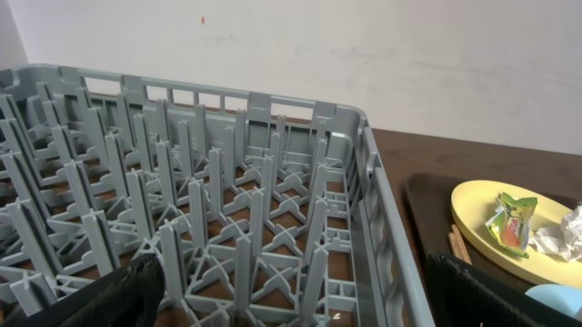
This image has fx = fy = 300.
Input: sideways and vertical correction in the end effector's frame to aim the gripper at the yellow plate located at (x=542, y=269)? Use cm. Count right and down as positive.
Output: (27.8, 17.7)
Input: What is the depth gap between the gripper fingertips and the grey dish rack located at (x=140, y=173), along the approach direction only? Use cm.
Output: 15.4
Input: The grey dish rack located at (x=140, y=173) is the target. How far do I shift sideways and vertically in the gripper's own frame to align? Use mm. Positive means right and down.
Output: (-132, 48)
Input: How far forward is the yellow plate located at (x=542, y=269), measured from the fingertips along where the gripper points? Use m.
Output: 0.171
